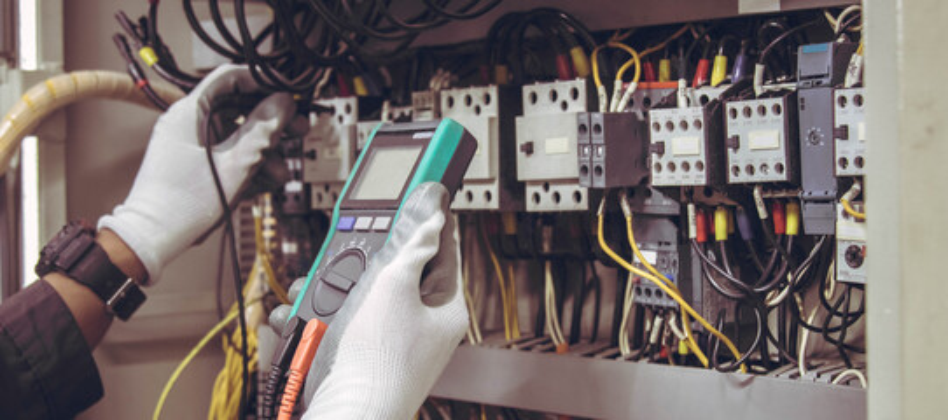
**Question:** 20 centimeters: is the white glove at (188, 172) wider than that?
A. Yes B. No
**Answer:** B

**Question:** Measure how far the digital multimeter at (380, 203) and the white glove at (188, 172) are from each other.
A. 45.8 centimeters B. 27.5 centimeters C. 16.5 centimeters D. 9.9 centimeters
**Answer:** B

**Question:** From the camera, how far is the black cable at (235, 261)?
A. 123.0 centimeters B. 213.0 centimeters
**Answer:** A

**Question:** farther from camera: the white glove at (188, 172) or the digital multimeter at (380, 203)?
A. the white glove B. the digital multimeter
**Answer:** A

